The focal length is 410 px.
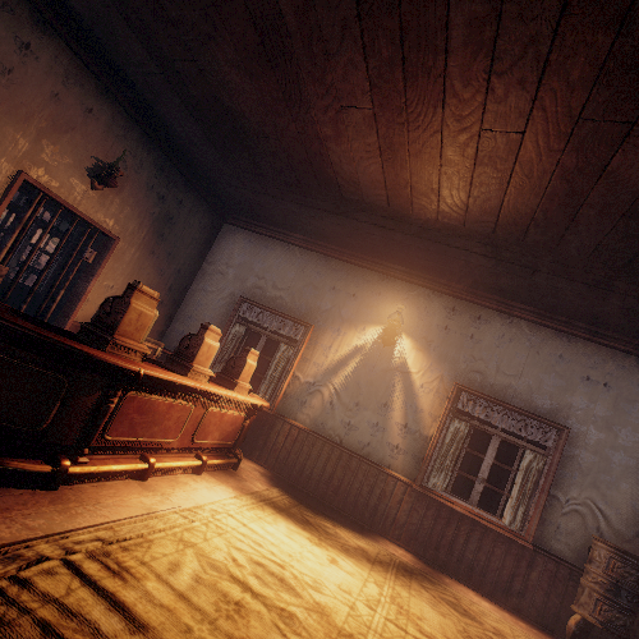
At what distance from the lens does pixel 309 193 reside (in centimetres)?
589

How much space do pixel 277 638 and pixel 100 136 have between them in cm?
580

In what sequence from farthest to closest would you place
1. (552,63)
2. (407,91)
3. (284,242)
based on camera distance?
(284,242) > (407,91) > (552,63)

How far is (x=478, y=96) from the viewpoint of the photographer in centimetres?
318

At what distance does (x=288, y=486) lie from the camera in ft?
20.2

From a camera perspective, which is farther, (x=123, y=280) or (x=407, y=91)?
(x=123, y=280)

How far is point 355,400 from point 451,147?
4053mm

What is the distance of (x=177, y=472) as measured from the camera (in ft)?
14.1

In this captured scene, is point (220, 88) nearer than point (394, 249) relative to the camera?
Yes

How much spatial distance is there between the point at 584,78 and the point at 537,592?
18.8ft

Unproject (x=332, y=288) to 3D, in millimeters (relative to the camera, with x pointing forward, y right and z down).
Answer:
(7263, 220, -558)

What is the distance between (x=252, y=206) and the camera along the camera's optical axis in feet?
24.0

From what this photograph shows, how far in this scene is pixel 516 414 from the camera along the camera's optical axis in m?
5.95

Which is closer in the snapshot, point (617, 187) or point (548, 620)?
point (617, 187)

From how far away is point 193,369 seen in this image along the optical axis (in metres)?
4.27

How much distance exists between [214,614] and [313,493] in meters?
4.16

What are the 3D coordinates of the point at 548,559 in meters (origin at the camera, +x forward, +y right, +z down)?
(5.40, 2.92, 3.06)

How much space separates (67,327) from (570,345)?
287 inches

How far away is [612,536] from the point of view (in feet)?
17.6

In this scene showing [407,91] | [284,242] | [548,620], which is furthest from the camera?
[284,242]

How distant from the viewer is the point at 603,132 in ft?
9.96

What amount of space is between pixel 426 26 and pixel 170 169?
4.88 meters

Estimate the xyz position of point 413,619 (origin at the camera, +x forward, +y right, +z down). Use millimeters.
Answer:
(3548, 790, 2550)
